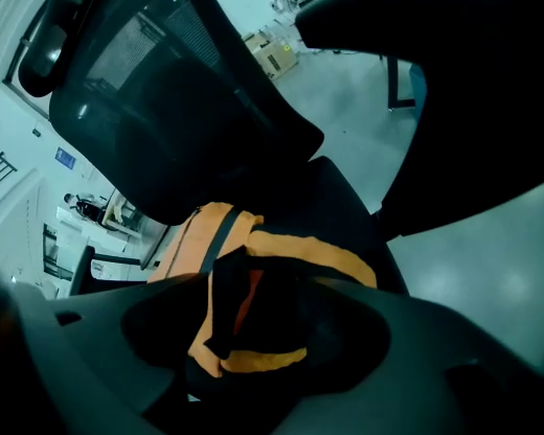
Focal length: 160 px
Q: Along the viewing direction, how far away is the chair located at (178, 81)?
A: roughly 167 mm
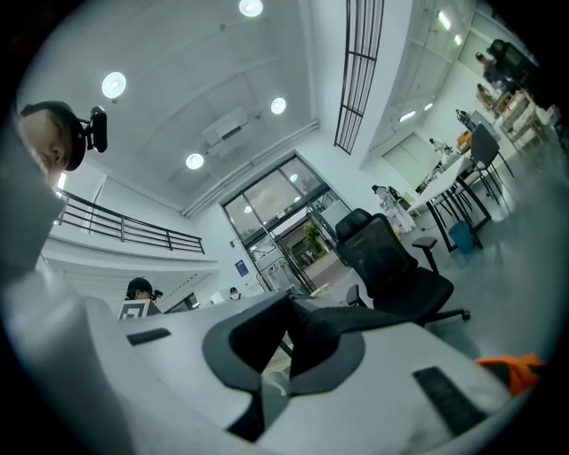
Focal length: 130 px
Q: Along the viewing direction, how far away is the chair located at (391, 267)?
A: roughly 887 mm
